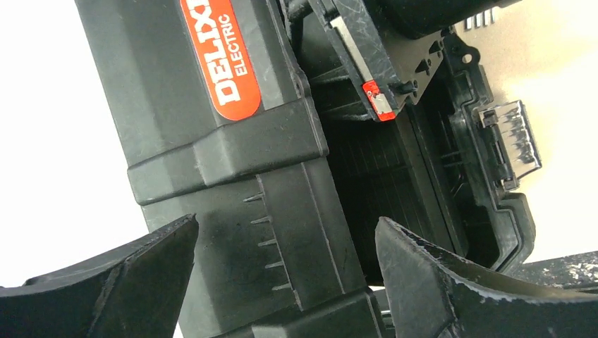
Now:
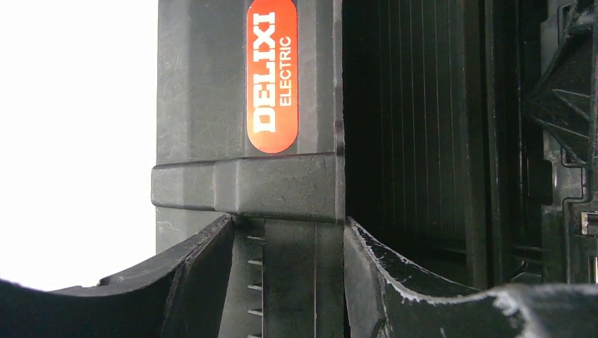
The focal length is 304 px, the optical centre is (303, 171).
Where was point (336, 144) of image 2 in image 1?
[301, 89]
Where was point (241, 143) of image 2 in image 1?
[211, 119]
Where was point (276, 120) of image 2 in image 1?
[237, 89]
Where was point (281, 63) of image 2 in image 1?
[227, 38]
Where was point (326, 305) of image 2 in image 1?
[334, 230]
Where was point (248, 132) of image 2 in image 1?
[215, 106]
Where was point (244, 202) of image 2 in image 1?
[236, 163]
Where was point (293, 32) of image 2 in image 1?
[228, 9]
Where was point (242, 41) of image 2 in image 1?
[182, 28]
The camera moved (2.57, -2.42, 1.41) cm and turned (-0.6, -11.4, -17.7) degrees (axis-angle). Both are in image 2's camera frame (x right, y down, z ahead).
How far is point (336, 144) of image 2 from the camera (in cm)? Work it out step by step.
Same point in image 1: (301, 89)
Lens distortion: small
With the camera's turn undone = (301, 89) rotated by (0.6, 11.4, 17.7) degrees = (388, 96)
Parallax in x = 388 - 336 = 52 px
Pixels from centre = 388 - 303 = 85 px
Depth = (focal length * move right - pixels from centre * move ahead) / parallax = (304 * 2.57 - 85 * 1.41) / 52 = (781.28 - 119.85) / 52 = 661.43 / 52 = 12.7 cm
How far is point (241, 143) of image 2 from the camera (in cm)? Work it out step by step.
Same point in image 1: (211, 119)
Lens distortion: small
With the camera's turn undone = (211, 119) rotated by (0.6, 11.4, 17.7) degrees = (293, 102)
Parallax in x = 293 - 241 = 52 px
Pixels from centre = 293 - 303 = -10 px
Depth = (focal length * move right - pixels from centre * move ahead) / parallax = (304 * 2.57 - (-10) * 1.41) / 52 = (781.28 - (-14.1)) / 52 = 795.38 / 52 = 15.3 cm
